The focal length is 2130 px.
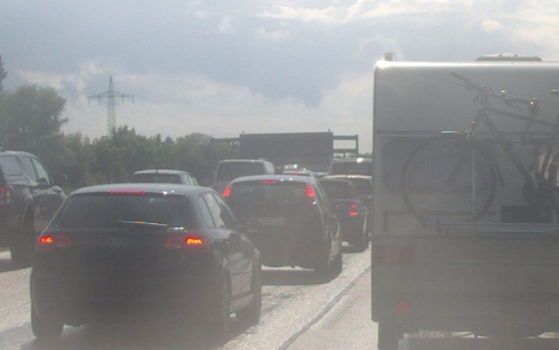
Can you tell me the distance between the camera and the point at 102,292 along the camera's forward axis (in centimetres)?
1817

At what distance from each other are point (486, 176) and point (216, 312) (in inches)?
131

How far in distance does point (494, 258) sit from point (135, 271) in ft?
12.3

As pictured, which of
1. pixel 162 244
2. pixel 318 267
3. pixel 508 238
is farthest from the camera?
pixel 318 267

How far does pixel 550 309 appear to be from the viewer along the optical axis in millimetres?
15747

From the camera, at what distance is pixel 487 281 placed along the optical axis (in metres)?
15.7

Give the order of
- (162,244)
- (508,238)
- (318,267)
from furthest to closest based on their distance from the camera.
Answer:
1. (318,267)
2. (162,244)
3. (508,238)

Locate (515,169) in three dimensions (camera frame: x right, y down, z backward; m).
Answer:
(1.75, -0.04, -15.74)

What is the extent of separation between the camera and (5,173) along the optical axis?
3267 centimetres

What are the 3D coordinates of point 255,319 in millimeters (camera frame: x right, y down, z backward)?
(-244, 1423, -21167)

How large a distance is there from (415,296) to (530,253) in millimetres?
904

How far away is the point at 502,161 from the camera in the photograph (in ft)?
51.0

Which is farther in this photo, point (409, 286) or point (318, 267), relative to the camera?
point (318, 267)

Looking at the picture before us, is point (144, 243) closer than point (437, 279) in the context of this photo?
No

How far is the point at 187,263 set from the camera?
18.2m

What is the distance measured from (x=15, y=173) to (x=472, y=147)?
699 inches

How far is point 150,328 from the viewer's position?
18.4m

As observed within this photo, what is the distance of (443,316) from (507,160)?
126cm

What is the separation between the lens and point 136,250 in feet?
59.6

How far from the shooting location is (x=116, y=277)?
18.2 metres

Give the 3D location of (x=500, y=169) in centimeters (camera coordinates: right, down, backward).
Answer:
(165, -4, -1581)

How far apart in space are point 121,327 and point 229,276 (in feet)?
3.40
